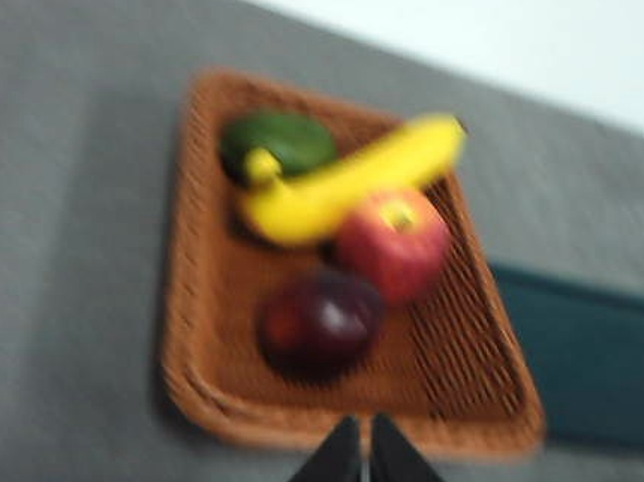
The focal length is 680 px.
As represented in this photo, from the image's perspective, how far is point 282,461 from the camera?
13.58 inches

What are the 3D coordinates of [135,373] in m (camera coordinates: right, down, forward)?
(-0.095, 0.068, 0.352)

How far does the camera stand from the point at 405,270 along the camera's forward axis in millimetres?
397

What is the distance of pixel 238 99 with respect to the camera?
1.588ft

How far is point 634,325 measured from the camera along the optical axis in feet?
1.792

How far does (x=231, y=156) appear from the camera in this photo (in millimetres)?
458

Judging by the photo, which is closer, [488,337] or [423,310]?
[488,337]

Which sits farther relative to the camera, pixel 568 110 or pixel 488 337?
pixel 568 110

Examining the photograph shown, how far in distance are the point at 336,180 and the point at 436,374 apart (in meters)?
0.140

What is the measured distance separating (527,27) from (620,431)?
1.639 feet

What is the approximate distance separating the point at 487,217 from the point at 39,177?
1.157ft

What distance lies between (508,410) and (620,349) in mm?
210

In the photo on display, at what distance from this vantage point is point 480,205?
59.7 centimetres

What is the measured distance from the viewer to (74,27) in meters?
0.563

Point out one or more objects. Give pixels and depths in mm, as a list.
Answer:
- green fruit (277, 142): 450 mm
- wicker basket (198, 288): 326 mm
- banana (348, 181): 444 mm
- red apple (393, 243): 393 mm
- grey counter (12, 362): 334 mm

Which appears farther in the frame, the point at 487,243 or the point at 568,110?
the point at 568,110

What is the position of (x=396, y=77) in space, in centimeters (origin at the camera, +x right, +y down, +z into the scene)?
(7.9, -17.3, 72.4)

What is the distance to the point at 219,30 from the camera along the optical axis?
65.4cm
